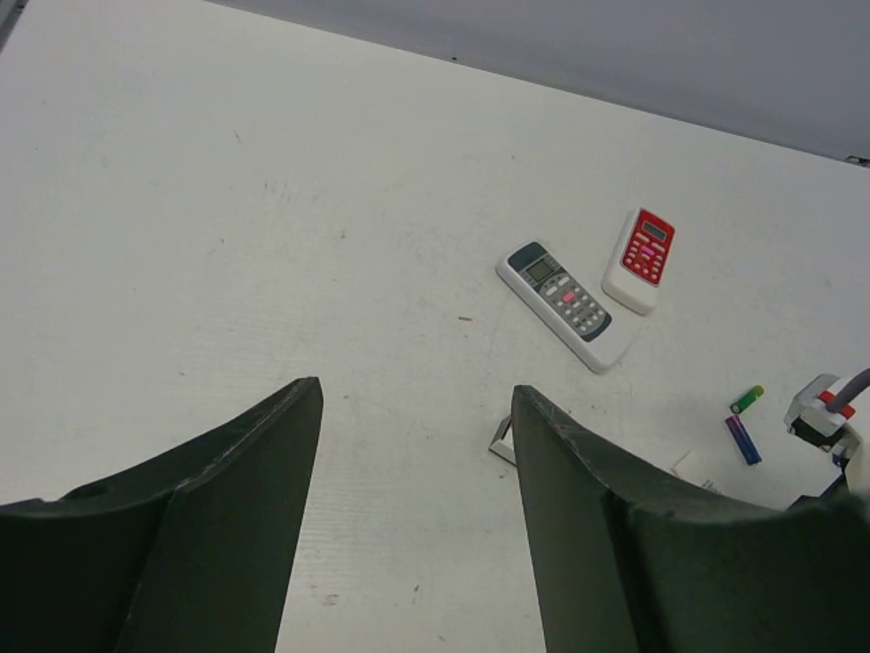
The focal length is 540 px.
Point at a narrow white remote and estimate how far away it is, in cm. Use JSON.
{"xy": [551, 291], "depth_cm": 46.1}
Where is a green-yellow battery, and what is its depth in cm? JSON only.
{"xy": [748, 400], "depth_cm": 48.2}
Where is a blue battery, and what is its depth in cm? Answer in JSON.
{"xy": [738, 431], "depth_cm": 46.4}
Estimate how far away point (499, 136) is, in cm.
57.3
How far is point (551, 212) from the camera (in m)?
0.538
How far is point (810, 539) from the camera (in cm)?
3.5
